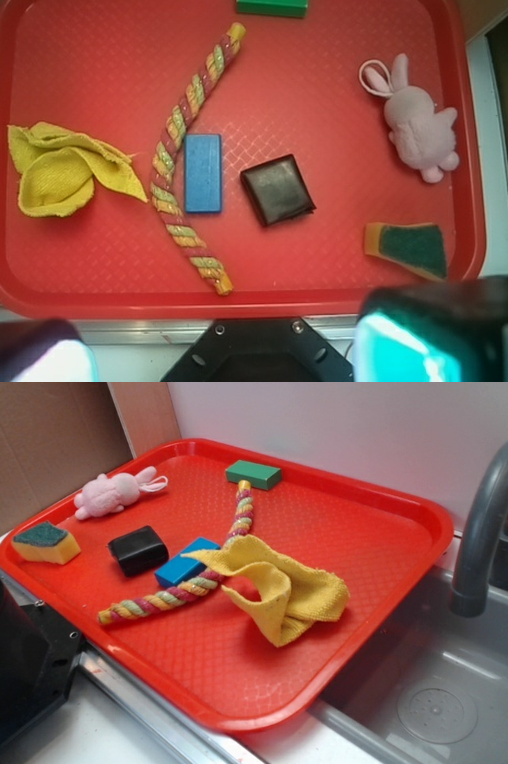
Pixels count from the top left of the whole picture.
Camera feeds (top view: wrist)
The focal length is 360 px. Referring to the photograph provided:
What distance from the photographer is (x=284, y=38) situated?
1.052 feet

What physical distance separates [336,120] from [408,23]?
0.12 meters

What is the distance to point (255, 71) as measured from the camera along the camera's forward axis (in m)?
0.31

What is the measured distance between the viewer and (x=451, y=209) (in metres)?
0.31

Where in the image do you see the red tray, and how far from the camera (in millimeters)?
(226, 299), 276 millimeters

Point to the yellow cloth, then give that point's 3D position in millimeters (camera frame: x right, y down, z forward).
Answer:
(64, 171), at (-146, -16, 269)

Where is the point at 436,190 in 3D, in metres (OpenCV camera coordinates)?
(0.155, -0.001, 0.312)

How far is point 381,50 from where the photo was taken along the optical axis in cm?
32.6

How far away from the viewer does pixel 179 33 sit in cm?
31.5

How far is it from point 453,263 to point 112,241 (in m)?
0.28

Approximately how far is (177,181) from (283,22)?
0.17 m

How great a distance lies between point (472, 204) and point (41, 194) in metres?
0.34

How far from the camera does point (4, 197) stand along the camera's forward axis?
28.1cm

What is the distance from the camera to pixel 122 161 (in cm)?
27.1

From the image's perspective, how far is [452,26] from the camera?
0.32 meters

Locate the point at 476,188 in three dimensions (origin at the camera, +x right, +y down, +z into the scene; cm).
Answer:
(18.5, -0.2, 30.2)

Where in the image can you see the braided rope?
(163,171)
